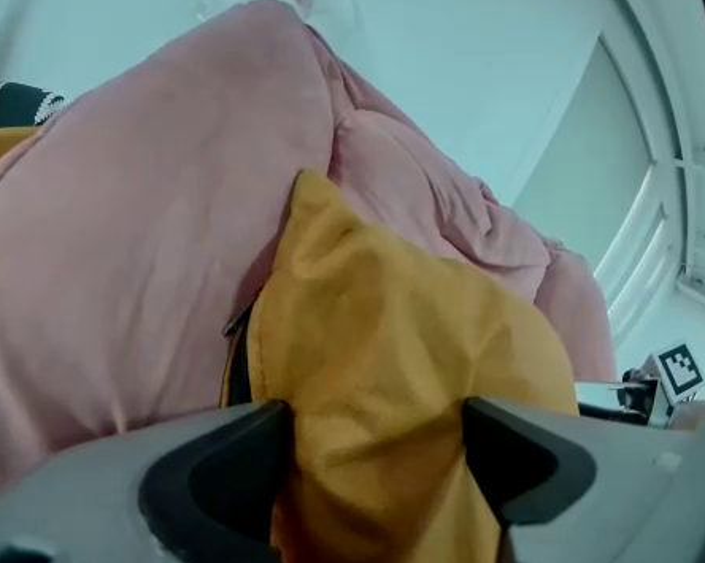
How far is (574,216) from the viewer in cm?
111.7

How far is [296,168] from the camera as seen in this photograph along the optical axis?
0.13m

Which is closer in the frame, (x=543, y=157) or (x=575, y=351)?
(x=575, y=351)

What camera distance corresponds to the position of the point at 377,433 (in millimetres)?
75

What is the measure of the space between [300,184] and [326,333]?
0.08m

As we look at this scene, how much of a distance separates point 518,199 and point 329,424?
51.74 inches

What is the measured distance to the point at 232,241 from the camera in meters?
0.09

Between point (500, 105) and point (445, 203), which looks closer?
point (445, 203)

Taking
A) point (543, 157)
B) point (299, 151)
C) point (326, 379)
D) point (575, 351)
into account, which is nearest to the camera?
point (326, 379)

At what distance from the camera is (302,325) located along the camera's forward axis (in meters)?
0.10

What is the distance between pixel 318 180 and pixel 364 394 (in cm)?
11.1

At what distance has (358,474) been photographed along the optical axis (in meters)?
0.08

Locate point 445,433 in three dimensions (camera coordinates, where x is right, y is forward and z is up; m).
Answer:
(0.040, 0.091, -0.068)

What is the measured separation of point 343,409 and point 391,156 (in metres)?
0.20

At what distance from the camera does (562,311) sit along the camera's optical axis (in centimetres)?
29.8

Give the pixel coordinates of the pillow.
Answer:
[394, 362]

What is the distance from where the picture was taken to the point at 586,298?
0.29 m

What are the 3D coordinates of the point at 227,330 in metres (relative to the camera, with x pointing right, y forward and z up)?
(-0.052, 0.093, -0.020)
